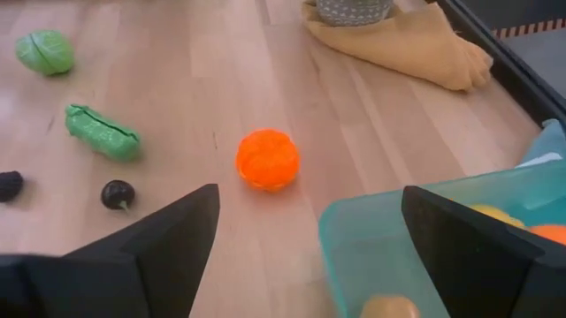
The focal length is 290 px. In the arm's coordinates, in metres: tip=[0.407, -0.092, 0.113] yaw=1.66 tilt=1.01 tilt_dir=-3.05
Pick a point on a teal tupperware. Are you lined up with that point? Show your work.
Teal tupperware: at (372, 261)
Spot straight below the gripper: (298, 285)
Offset right in the picture ≈ 0.057 m
Offset up in the picture ≈ 0.016 m
Picture right, in the arm's axes = (cos(yaw), sin(yaw)) = (cos(1.66), sin(1.66)) = (-0.089, 0.996)
Picture up, in the arm's axes = (-sin(yaw), cos(yaw)) = (-0.996, -0.089)
Move = offset right · picture right + offset up · picture up = 0.057 · (-0.089, 0.996) + 0.016 · (-0.996, -0.089) = (-0.021, 0.055) m
Target = tip + move = (0.407, -0.092) + (-0.021, 0.055) = (0.386, -0.037) m
Distance to move = √((-0.021)² + 0.055²) = 0.059 m
Lined up (within 0.02 m)? 0.059 ≥ 0.02, so no
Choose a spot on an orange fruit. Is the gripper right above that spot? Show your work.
Orange fruit: at (268, 154)
Spot straight below the gripper: (298, 285)
Offset right in the picture ≈ -0.022 m
Offset up in the picture ≈ 0.087 m
Picture right, in the arm's axes = (cos(yaw), sin(yaw)) = (cos(1.66), sin(1.66)) = (-0.089, 0.996)
Picture up, in the arm's axes = (-sin(yaw), cos(yaw)) = (-0.996, -0.089)
Move = offset right · picture right + offset up · picture up = -0.022 · (-0.089, 0.996) + 0.087 · (-0.996, -0.089) = (-0.085, -0.030) m
Target = tip + move = (0.407, -0.092) + (-0.085, -0.030) = (0.322, -0.122) m
Distance to move = √((-0.085)² + (-0.030)²) = 0.090 m
Lined up (within 0.02 m)? 0.090 ≥ 0.02, so no
